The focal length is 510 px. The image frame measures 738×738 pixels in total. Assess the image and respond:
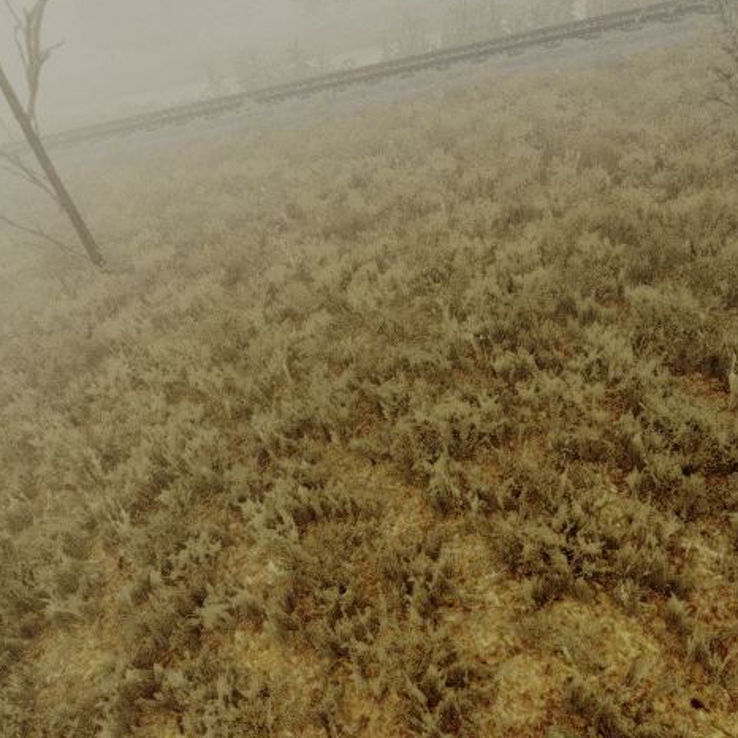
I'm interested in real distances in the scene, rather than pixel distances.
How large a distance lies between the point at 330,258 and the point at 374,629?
4741 mm

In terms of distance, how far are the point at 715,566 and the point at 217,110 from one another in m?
16.7

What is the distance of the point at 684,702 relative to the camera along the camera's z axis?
275 centimetres

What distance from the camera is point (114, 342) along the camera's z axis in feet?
21.8

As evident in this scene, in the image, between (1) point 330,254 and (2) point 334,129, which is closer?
(1) point 330,254

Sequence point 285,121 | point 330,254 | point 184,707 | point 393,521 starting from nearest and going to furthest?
point 184,707 < point 393,521 < point 330,254 < point 285,121

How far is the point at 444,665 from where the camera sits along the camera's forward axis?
3.13m

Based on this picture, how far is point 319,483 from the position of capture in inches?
167

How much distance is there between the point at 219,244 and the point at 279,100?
29.7ft

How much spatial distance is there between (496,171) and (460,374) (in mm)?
4213

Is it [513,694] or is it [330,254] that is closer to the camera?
[513,694]

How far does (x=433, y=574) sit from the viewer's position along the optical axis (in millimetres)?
3209

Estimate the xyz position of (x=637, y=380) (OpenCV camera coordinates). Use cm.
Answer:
(222, 9, 417)

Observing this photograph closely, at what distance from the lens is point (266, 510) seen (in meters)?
4.03

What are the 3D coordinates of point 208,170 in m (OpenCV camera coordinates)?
(-3.72, -4.63, 11.71)

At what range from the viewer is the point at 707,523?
3462 mm

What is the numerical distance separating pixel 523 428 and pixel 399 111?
10.3m

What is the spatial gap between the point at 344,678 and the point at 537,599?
4.31ft

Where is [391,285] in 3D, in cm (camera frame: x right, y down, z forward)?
(28, -102, 612)

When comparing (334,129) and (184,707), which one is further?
(334,129)

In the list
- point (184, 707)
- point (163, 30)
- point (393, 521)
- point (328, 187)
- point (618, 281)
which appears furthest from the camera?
point (163, 30)

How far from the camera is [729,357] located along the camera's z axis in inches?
165
